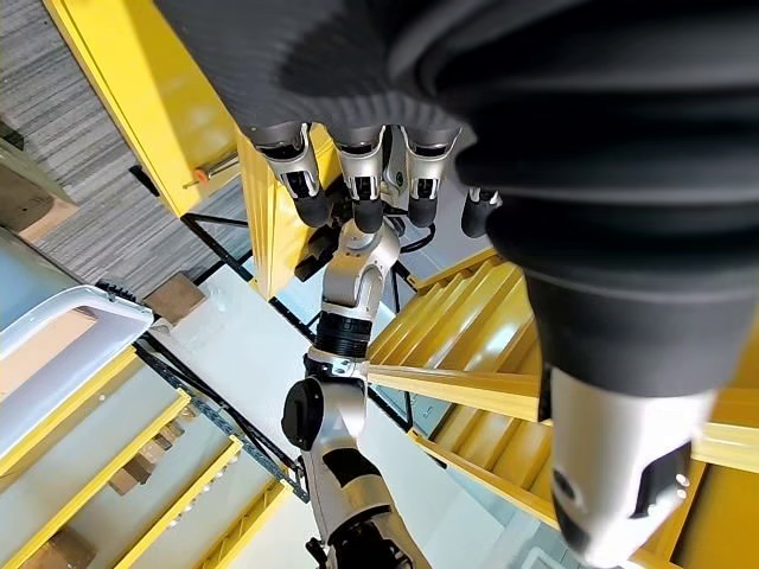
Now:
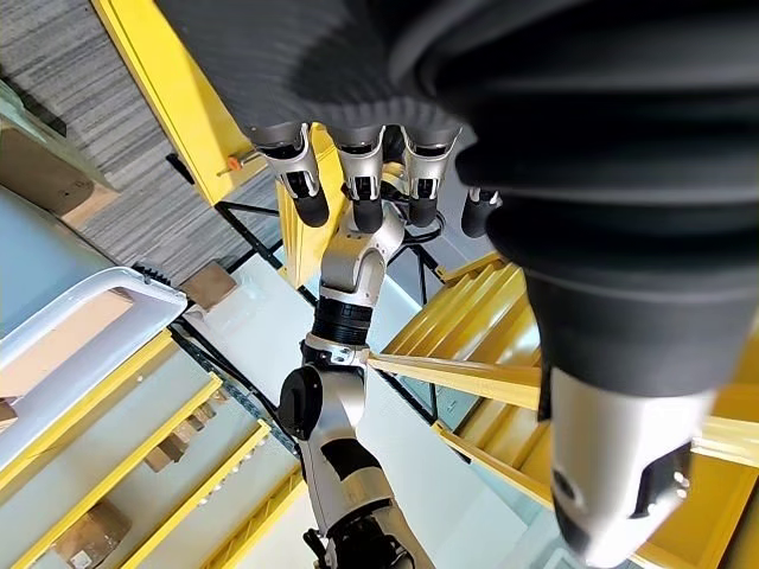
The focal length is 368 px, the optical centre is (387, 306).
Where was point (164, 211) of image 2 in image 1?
[127, 223]
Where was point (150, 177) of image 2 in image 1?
[112, 189]
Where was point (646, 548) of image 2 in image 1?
hidden
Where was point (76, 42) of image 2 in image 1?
[35, 55]
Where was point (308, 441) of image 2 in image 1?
moved
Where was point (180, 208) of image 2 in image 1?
[144, 220]
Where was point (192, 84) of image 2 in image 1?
[157, 97]
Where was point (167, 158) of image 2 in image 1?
[131, 170]
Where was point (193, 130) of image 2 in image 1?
[159, 144]
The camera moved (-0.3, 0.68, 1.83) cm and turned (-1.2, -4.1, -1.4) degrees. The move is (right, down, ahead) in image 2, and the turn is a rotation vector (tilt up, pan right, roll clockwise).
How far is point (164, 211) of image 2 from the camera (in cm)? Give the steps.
Same point in image 1: (127, 223)
Lens distortion: small
Corrected for the turn = (127, 223) rotated by (1.2, 4.1, 1.4) degrees = (166, 213)
Disparity in x = 166 - 164 = 2 px, too small to triangulate
Depth ≈ 158.2 cm
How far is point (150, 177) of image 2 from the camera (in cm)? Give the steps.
Same point in image 1: (112, 189)
Lens distortion: small
Corrected for the turn = (112, 189) rotated by (1.2, 4.1, 1.4) degrees = (152, 180)
Disparity in y = 180 - 177 = 3 px, too small to triangulate
Depth ≈ 133.7 cm
